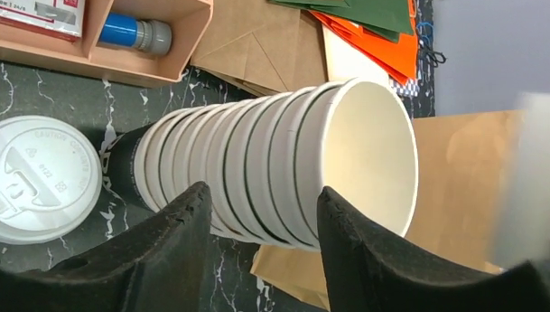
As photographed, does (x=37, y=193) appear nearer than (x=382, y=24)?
Yes

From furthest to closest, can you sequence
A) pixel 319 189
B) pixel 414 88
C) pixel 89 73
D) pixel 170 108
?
pixel 414 88, pixel 170 108, pixel 89 73, pixel 319 189

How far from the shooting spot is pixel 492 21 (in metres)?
0.837

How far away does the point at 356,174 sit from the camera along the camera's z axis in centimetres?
21.3

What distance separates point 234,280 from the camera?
0.456 m

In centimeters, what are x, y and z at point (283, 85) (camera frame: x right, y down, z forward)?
(0.9, -7.9, 43.5)

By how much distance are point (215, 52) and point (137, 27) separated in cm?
8.6

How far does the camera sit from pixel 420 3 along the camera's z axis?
82.8 cm

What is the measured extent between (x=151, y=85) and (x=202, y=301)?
235mm

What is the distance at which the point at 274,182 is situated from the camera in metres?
0.177

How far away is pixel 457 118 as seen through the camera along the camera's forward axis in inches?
15.69

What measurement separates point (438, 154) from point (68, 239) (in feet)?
1.141

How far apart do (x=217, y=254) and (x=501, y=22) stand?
0.778m

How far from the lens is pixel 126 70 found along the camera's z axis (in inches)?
12.75

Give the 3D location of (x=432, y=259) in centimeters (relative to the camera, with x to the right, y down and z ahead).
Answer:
(3.1, 2.0, 7.8)

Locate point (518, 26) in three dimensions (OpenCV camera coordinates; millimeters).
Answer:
(507, -269, 803)

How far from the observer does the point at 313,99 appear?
176 mm

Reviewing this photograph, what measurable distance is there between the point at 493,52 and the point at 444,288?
940 millimetres

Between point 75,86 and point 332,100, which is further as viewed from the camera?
point 75,86

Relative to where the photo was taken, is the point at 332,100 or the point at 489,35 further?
the point at 489,35

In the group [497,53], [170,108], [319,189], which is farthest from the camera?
[497,53]

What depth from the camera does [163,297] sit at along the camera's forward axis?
0.083 metres

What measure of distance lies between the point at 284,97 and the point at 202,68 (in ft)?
0.741
